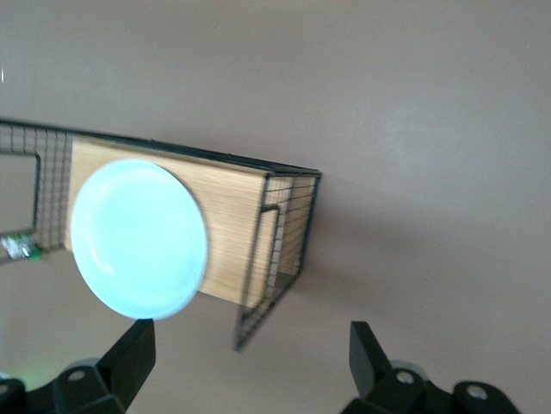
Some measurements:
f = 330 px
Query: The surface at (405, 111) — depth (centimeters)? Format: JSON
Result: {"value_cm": 44.9}
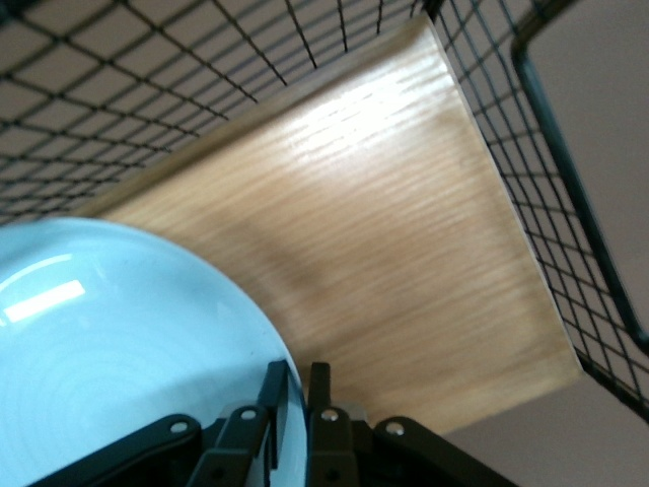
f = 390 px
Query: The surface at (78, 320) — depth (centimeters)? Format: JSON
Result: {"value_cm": 15.1}
